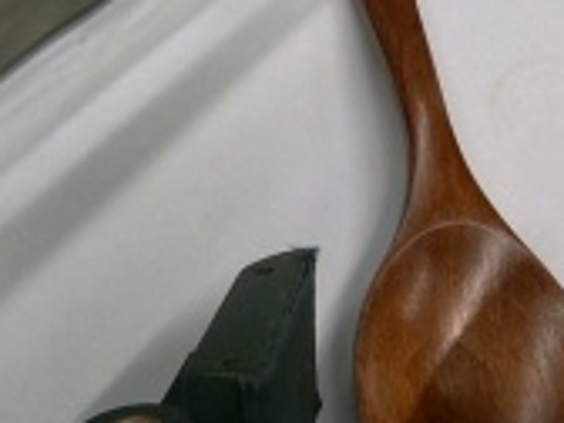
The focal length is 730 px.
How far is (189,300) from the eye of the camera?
12.2 cm

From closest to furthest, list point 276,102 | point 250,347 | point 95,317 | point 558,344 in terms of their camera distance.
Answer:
point 250,347 < point 558,344 < point 95,317 < point 276,102

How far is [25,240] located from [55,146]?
0.019m

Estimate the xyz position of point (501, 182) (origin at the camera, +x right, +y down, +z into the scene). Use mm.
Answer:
(43, -6, 138)

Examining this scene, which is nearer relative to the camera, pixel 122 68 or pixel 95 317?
pixel 95 317

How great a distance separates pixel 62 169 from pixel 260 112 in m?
0.037

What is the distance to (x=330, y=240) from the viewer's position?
0.129m

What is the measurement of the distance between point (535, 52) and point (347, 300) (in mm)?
77

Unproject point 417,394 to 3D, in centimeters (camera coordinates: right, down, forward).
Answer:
(1.8, 2.4, 9.2)

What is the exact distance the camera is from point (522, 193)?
0.137 metres

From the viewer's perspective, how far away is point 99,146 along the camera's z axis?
0.136 metres

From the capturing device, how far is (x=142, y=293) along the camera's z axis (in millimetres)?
122

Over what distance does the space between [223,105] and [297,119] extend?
1.4 cm

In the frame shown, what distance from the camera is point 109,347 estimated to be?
11.7 cm

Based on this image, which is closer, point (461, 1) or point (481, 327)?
point (481, 327)

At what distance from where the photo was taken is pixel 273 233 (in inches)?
5.09

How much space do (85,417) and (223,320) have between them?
0.142ft

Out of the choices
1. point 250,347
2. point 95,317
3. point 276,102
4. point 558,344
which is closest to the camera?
point 250,347

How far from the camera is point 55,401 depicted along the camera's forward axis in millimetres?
112

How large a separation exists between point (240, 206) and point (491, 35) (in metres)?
0.071

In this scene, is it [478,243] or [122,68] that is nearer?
[478,243]

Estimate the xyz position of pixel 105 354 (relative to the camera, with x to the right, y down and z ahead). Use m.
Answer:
(-0.027, 0.022, 0.116)

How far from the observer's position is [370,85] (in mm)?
149
